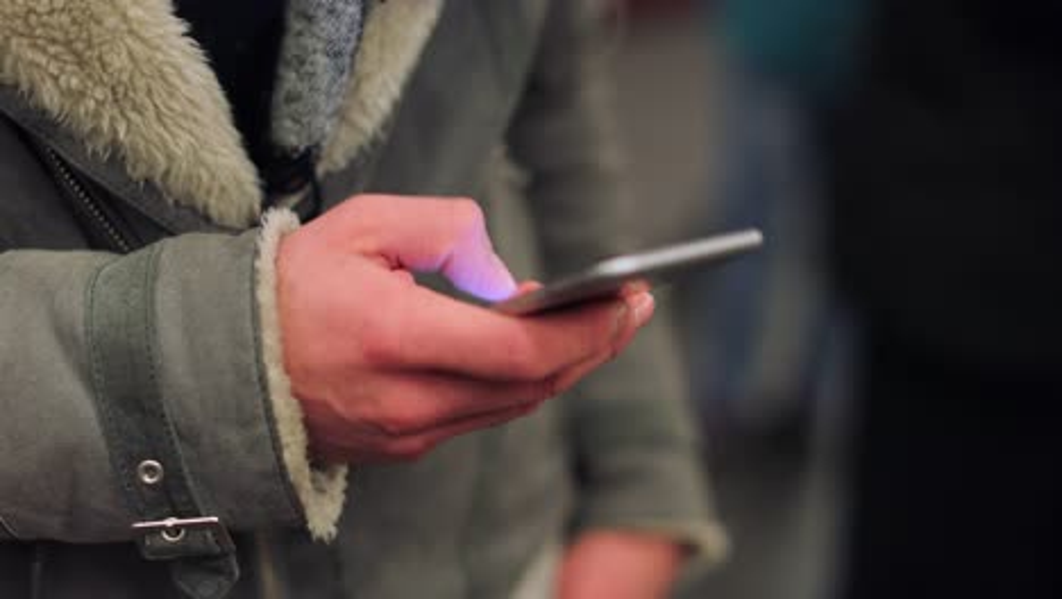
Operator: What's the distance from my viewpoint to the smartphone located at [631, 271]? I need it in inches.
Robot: 35.7 in
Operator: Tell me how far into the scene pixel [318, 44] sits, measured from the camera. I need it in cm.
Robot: 102.7 cm
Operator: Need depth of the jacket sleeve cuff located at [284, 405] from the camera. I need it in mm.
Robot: 968 mm
